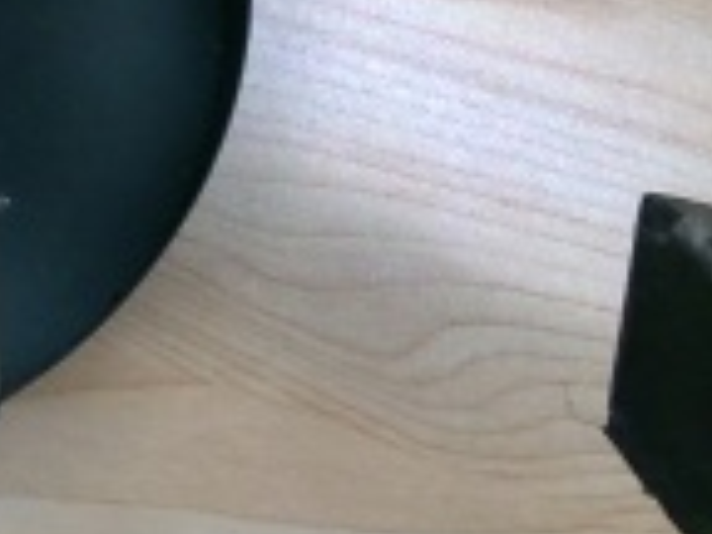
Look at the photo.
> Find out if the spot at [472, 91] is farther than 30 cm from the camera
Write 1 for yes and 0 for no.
0
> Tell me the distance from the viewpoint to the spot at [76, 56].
It's roughly 18.7 cm from the lens.
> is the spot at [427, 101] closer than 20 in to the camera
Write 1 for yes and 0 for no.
1
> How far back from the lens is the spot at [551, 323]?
20.8 cm.
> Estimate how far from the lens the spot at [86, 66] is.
It's about 18.7 cm away.
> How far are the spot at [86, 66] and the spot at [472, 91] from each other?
About 7.3 cm apart.
